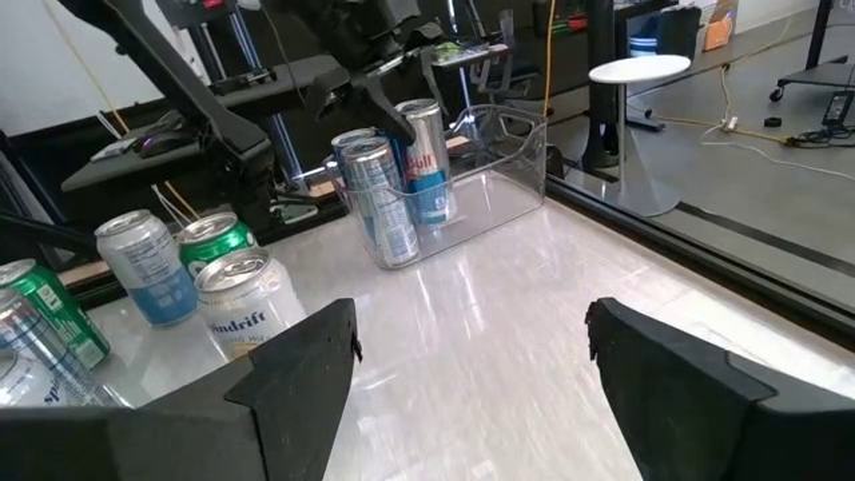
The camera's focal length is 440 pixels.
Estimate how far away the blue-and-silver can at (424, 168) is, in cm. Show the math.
Actual size ≈ 13.5 cm
Opposite edges: (414, 101), (434, 224)
Apparent size = √((434 - 414)² + (224 - 101)²) = 125 px
Depth = focal length · actual size / apparent size = 440 · 13.5 / 125 = 47.5 cm
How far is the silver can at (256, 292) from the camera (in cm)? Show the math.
Actual size ≈ 6.3 cm
Opposite edges: (206, 321), (288, 274)
Apparent size = √((288 - 206)² + (321 - 274)²) = 95 px
Depth = focal length · actual size / apparent size = 440 · 6.3 / 95 = 29.2 cm
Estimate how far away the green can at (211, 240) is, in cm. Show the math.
Actual size ≈ 5.9 cm
Opposite edges: (181, 257), (243, 224)
Apparent size = √((243 - 181)² + (257 - 224)²) = 70 px
Depth = focal length · actual size / apparent size = 440 · 5.9 / 70 = 37.1 cm
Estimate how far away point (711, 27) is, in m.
3.930
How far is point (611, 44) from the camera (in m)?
2.342
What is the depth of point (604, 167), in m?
2.724
